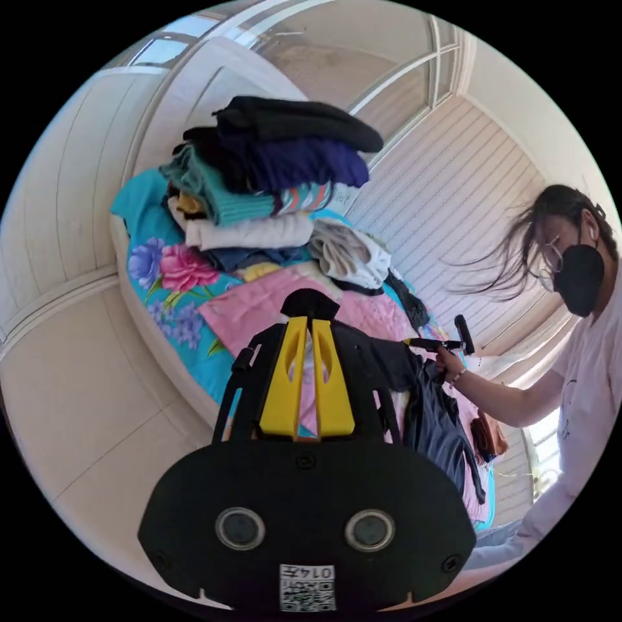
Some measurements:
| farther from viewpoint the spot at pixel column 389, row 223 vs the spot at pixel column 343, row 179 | the spot at pixel column 389, row 223 |
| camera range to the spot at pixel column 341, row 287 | 0.64 meters |
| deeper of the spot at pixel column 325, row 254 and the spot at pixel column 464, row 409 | the spot at pixel column 464, row 409 |
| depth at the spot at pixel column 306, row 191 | 0.34 meters |
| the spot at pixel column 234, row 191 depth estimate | 0.25 meters |
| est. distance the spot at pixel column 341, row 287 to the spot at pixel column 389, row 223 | 1.77 meters |
